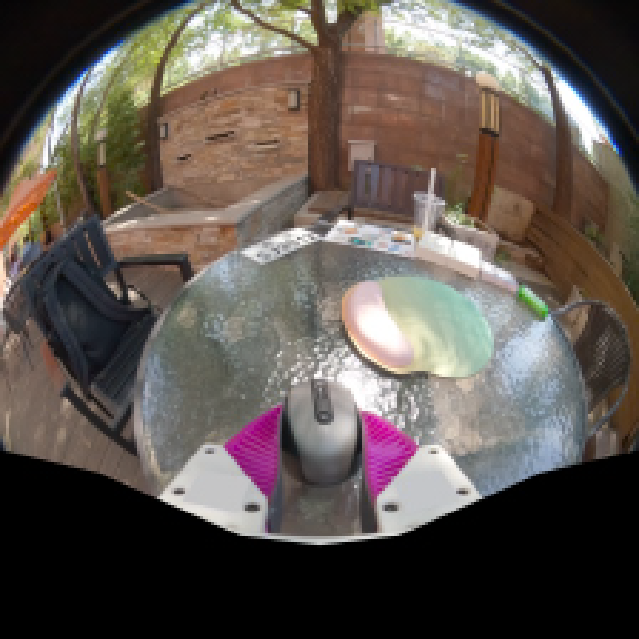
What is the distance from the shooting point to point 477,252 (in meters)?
0.51

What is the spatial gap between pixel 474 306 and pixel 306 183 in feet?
9.68

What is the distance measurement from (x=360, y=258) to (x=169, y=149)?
168.45 inches

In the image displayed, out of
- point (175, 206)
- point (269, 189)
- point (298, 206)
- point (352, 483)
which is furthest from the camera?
point (175, 206)

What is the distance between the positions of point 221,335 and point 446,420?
11.90 inches

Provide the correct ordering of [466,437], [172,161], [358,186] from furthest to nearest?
[172,161]
[358,186]
[466,437]

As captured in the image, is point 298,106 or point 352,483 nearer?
point 352,483

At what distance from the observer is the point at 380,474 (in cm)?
8.1

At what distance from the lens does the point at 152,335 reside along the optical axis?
314 millimetres

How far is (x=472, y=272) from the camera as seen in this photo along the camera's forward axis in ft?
1.50

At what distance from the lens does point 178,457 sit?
7.50 inches

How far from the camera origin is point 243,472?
8.1 centimetres

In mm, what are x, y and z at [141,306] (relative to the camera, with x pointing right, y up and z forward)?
(-696, 47, 787)

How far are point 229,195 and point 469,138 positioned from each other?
3.50 meters

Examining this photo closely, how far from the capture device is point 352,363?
0.29m

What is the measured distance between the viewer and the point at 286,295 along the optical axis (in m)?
0.40

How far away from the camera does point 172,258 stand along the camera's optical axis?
2.283ft

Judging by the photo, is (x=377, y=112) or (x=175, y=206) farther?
(x=175, y=206)

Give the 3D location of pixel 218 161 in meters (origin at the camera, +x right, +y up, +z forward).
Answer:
(-1.472, 2.278, 2.852)

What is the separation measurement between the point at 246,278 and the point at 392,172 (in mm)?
1054

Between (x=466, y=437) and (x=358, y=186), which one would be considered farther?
(x=358, y=186)

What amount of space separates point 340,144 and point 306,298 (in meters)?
3.21

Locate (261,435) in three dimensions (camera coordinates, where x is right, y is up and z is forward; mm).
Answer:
(-29, -57, 111)
